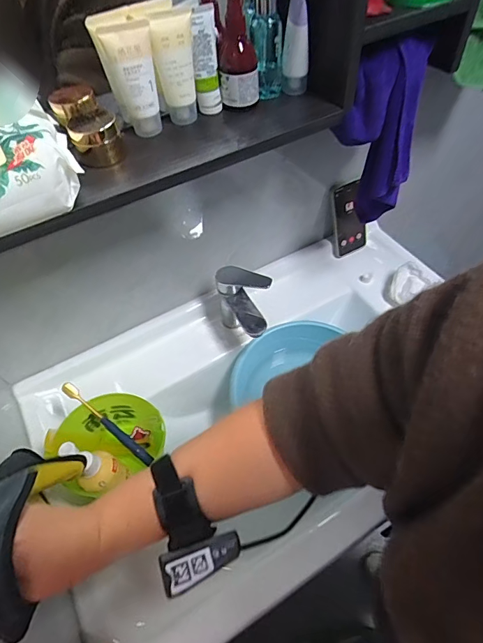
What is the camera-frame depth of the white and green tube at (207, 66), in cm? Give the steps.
Edge pixels: (201, 4), (210, 115)
Actual size across the view ~ 12.8 cm
Size in pixels = sqrt((210 - 201)**2 + (115 - 4)**2) = 111 px
Focal length ~ 400 px
Distance = focal length * actual size / size in pixels = 400 * 12.8 / 111 = 46.1 cm
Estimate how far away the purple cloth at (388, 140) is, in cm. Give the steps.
Edge pixels: (398, 39), (363, 224)
Actual size across the view ~ 27.4 cm
Size in pixels = sqrt((398 - 363)**2 + (224 - 39)**2) = 188 px
Distance = focal length * actual size / size in pixels = 400 * 27.4 / 188 = 58.3 cm
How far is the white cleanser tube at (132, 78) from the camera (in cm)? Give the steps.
Edge pixels: (122, 23), (141, 137)
Actual size across the view ~ 12.5 cm
Size in pixels = sqrt((141 - 122)**2 + (137 - 23)**2) = 116 px
Distance = focal length * actual size / size in pixels = 400 * 12.5 / 116 = 43.1 cm
